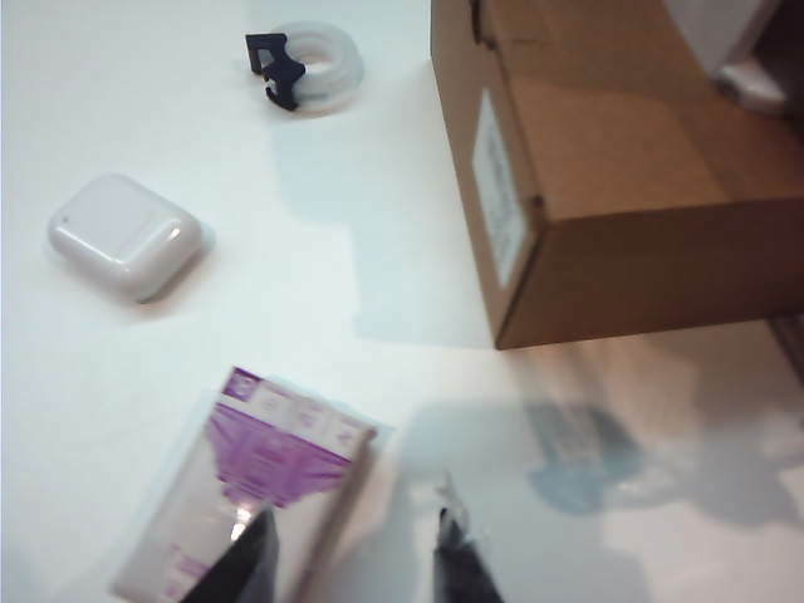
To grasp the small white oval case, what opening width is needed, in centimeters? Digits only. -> 5.3
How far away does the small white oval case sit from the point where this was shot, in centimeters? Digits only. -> 22.8
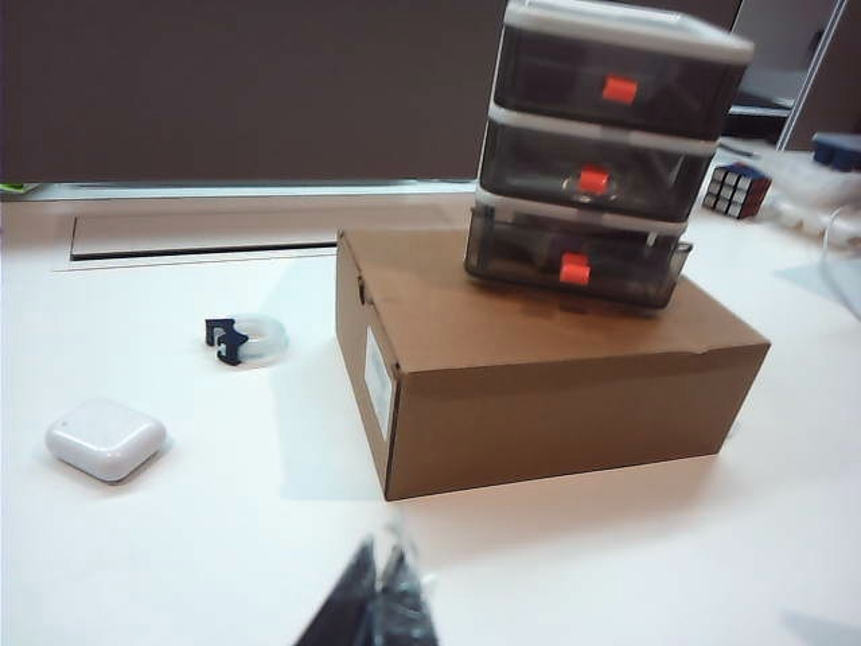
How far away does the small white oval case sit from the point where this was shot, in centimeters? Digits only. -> 33.0
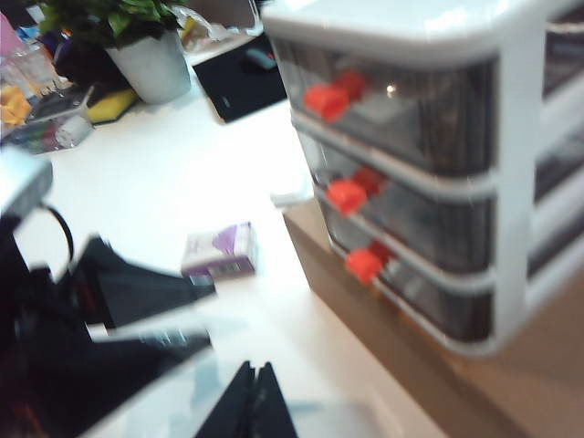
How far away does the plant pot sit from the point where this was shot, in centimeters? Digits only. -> 86.3
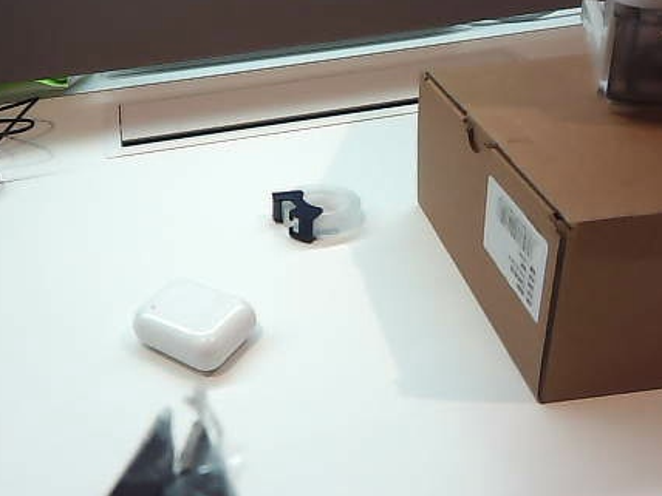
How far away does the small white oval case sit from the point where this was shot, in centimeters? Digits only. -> 33.2
